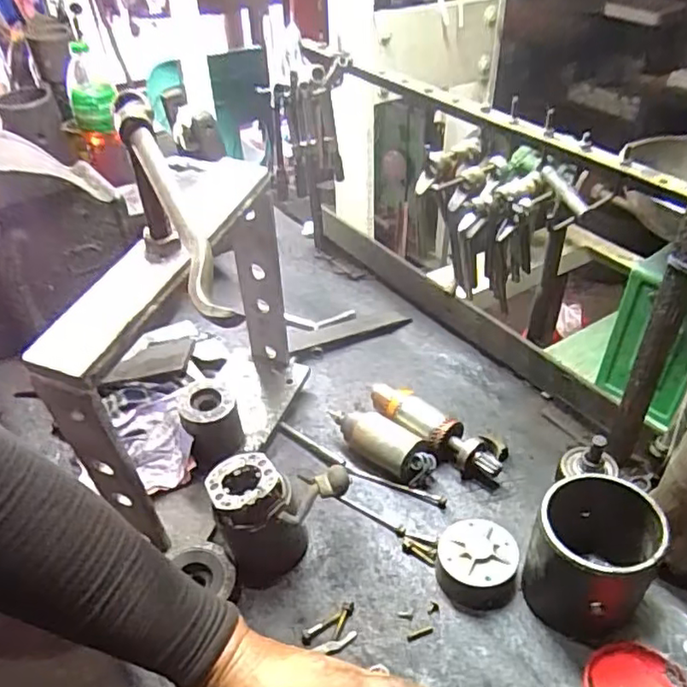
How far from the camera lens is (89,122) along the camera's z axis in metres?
1.17

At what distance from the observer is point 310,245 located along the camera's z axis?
3.841 feet

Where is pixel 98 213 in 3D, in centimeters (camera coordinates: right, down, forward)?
(-31.4, -15.9, 86.6)

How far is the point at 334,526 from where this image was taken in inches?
25.59

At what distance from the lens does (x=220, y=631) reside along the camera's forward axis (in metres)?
0.42

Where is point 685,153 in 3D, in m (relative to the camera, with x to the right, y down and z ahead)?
(0.431, -0.233, 0.800)

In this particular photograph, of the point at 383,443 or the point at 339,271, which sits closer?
the point at 383,443

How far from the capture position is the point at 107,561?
0.40 m

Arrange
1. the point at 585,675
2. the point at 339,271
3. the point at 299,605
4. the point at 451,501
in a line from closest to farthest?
the point at 585,675 → the point at 299,605 → the point at 451,501 → the point at 339,271

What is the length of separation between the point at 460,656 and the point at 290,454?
1.037 feet

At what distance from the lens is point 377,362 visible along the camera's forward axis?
2.940 feet

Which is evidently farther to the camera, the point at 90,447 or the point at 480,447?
the point at 480,447

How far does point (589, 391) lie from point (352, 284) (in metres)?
0.45

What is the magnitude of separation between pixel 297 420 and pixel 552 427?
1.068 feet

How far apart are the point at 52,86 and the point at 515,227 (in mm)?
1178

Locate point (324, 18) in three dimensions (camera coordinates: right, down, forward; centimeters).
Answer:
(-2.9, -58.6, 126.6)

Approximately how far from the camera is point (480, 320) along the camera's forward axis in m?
0.92

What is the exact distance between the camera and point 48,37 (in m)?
1.38

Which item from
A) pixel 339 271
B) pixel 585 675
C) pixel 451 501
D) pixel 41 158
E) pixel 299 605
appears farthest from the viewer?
pixel 339 271

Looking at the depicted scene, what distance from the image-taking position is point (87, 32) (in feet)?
5.23

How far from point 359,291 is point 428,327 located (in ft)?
0.51

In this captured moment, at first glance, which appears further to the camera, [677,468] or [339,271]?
[339,271]

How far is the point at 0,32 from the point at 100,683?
4.703ft
